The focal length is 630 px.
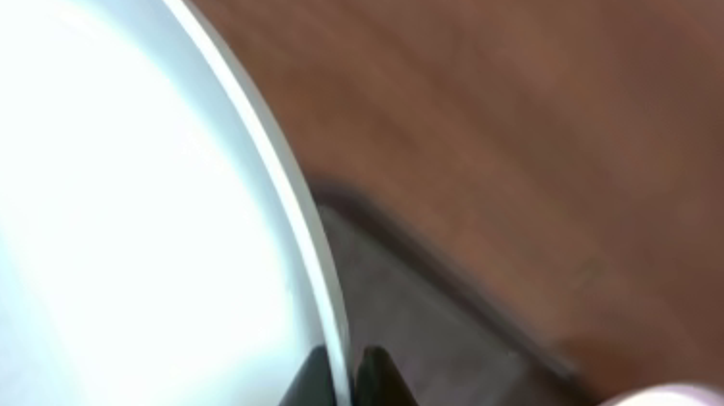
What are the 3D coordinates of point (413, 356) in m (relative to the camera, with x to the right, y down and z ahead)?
(0.027, 0.081, 0.340)

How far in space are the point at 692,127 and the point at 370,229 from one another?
0.944 feet

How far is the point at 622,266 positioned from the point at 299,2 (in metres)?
0.271

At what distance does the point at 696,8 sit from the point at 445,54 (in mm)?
253

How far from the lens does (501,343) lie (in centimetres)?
36.7

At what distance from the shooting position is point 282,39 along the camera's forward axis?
12.81 inches

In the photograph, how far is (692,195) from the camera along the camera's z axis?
46.1 centimetres

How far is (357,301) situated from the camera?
1.079 feet

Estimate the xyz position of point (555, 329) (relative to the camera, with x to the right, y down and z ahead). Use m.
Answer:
(0.117, 0.076, 0.390)

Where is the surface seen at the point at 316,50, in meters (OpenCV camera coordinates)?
(-0.025, -0.083, 0.334)

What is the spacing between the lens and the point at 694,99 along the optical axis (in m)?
0.475

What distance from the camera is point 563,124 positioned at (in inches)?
16.18

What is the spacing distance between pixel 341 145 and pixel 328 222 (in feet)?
0.140

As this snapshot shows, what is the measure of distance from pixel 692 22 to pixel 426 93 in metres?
0.265

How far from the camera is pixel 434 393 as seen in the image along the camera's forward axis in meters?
0.345

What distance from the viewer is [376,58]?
1.151 ft

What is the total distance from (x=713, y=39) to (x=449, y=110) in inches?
10.72

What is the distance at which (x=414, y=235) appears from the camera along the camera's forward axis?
350 millimetres
